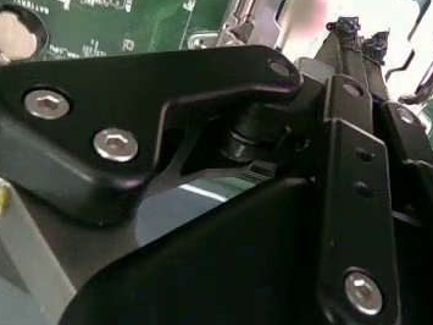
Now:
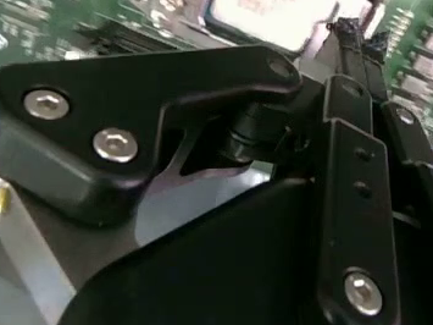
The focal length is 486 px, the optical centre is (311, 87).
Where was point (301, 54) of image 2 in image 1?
hidden
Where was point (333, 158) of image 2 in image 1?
on the gripper
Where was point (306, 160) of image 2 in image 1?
on the gripper
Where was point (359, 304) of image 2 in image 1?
on the gripper
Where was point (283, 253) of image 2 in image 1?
on the gripper
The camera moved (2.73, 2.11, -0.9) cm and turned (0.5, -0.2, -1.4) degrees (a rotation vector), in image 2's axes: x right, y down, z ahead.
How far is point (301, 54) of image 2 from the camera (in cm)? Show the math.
Match in image 1: hidden, so can't triangulate
Estimated depth ≈ 19.6 cm
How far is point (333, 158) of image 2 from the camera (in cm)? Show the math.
Match in image 1: it moves with the camera, so can't triangulate
Estimated depth ≈ 8.6 cm
